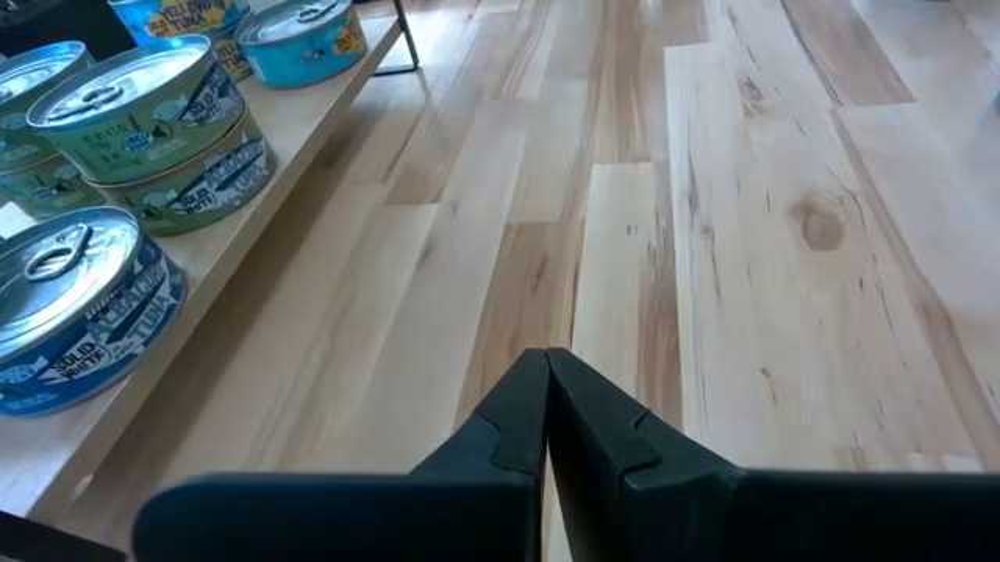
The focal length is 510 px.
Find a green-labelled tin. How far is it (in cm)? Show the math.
Location: (144, 110)
Edges: (63, 152), (223, 72)
Apparent size = sqrt((223 - 63)^2 + (152 - 72)^2) = 179 px
Physical size ≈ 7.5 cm
Depth = focal length * physical size / apparent size = 510 * 7.5 / 179 = 21.4 cm
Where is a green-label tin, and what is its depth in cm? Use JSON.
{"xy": [47, 188], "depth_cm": 27.2}
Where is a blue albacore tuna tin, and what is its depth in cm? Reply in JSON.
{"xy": [91, 283], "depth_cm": 18.4}
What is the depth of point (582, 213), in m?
0.270
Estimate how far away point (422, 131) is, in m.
0.362
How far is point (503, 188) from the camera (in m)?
0.299
